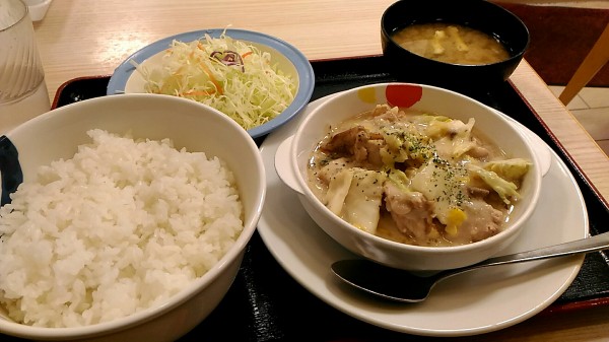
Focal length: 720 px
- max dimension of the shredded cabbage salad @ column 223, row 78: 5.7 inches
- the round white plate @ column 453, row 293 breadth: 7.9 inches
- lens-to-round white plate @ column 453, row 293 distance: 18.0 inches
